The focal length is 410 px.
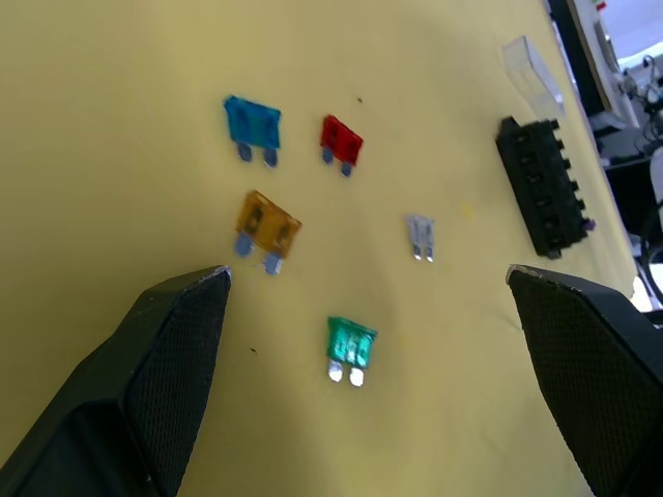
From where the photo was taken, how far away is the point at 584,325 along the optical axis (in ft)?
0.234

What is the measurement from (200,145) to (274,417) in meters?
0.076

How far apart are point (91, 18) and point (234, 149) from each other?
47mm

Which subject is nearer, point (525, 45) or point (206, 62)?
point (206, 62)

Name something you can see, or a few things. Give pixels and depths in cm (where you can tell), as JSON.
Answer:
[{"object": "blue fuse", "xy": [255, 123], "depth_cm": 12.5}, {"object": "clear cover", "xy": [532, 72]}]

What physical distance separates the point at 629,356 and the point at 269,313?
82mm

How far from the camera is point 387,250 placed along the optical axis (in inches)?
6.35

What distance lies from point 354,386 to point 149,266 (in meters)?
0.072

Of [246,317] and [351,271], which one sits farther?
[351,271]

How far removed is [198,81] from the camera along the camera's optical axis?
0.390 ft

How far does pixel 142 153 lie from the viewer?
10.1cm

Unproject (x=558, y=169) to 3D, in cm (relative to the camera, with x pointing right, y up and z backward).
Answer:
(15.8, 5.4, -28.0)

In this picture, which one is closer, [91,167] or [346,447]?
[91,167]

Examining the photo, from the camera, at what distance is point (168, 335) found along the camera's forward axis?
6.8 centimetres

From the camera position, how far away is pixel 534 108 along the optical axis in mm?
388

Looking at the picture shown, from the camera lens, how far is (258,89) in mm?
135

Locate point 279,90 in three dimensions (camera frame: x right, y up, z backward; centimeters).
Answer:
(-1.8, 5.5, -14.2)

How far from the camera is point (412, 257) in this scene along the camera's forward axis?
17.3cm
